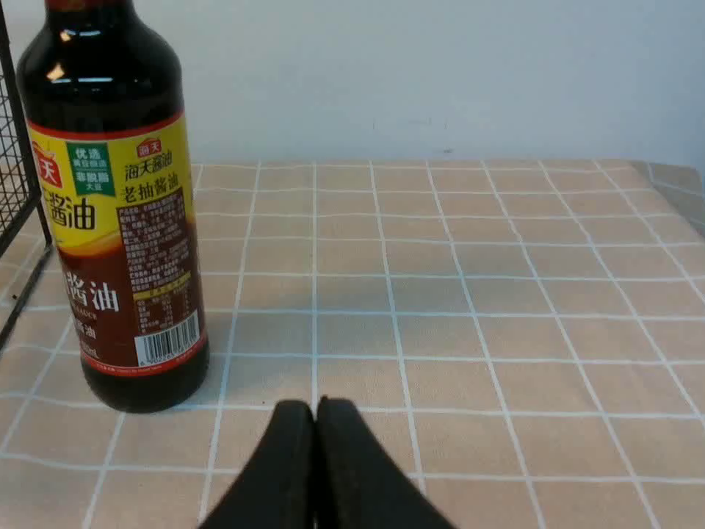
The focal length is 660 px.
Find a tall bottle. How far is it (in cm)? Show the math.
Position in the image: (117, 221)
Edge pixels: (44, 211), (193, 196)
Span in pixels = √((193 - 44)² + (211 - 196)²) = 150 px
Real span ≈ 5.7 cm
Distance = focal length · real span / span in pixels = 660 · 5.7 / 150 = 25.1 cm
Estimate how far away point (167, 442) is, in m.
0.319
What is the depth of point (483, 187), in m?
0.530
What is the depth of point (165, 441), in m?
0.320
